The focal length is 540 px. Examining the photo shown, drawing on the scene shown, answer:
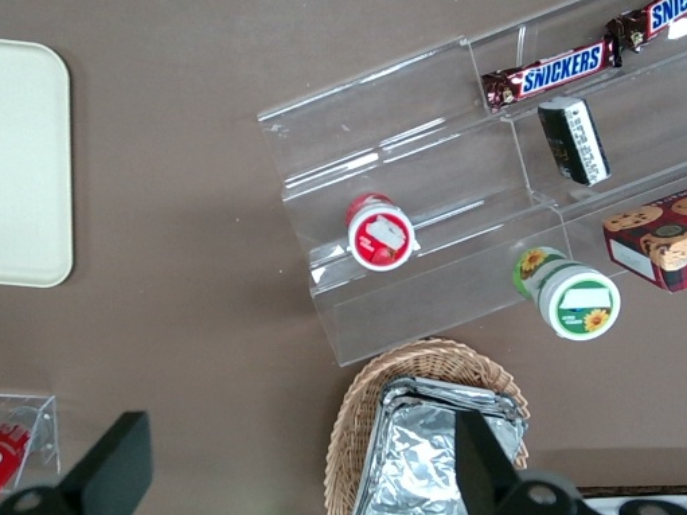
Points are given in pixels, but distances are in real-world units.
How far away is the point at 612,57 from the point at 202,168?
41.8 centimetres

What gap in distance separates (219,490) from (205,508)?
0.111ft

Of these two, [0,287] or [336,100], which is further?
[0,287]

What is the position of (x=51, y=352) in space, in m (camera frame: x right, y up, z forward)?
(-0.341, -0.111, 0.631)

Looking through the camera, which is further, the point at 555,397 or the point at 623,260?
the point at 555,397

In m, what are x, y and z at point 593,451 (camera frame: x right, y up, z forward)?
(0.312, -0.241, 0.683)

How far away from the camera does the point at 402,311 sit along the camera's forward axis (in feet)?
1.649

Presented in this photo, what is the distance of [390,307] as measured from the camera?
1.649 ft

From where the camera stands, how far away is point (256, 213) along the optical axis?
587 millimetres

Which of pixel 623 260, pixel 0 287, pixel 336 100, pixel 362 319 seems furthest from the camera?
pixel 0 287

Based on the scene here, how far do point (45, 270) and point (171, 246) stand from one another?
0.469 ft

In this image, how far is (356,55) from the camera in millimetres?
538

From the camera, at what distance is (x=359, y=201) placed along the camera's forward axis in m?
0.485

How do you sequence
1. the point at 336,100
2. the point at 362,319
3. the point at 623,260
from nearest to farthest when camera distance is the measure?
the point at 623,260
the point at 362,319
the point at 336,100

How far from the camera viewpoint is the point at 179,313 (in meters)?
0.619

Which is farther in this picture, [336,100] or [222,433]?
[222,433]

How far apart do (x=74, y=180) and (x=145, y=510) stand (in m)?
0.421

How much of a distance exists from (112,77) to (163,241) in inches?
7.05

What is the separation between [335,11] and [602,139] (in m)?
0.311

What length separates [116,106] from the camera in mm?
551

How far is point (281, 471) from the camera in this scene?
2.228 ft

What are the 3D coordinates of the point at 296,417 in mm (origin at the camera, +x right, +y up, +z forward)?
(-57, -195, 660)

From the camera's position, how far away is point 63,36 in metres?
0.530
